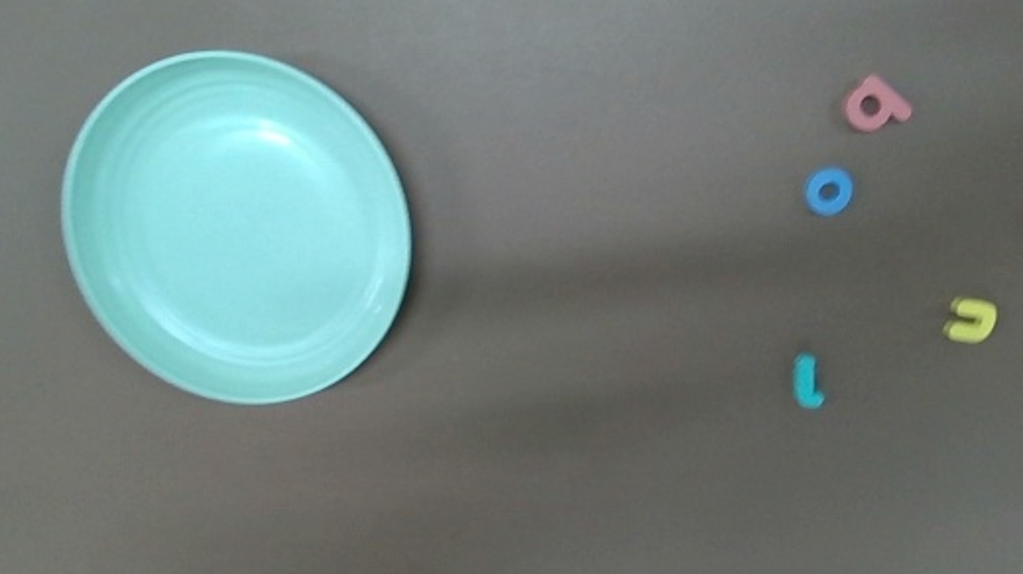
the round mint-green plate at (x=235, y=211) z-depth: 44.2 centimeters
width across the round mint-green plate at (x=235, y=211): 19.7 centimeters
